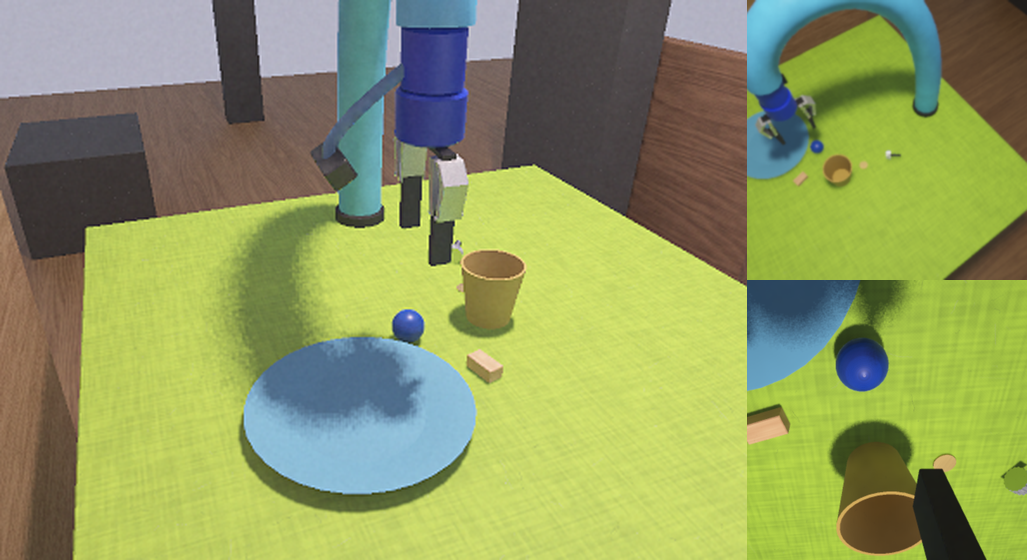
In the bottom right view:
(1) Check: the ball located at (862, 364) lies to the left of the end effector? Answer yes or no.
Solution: No.
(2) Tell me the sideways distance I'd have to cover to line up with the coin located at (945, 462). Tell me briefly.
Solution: Something like 122 millimetres right.
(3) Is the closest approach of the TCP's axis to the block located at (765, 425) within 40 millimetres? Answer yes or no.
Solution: No.
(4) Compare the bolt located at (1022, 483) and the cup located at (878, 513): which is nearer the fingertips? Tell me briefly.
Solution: It's the cup.
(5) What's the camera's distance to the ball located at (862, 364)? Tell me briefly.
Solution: About 214 millimetres from the camera.
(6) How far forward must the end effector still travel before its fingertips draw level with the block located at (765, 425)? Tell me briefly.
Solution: That'd be 133 millimetres.
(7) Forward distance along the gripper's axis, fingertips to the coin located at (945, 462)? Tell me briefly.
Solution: Roughly 154 millimetres.
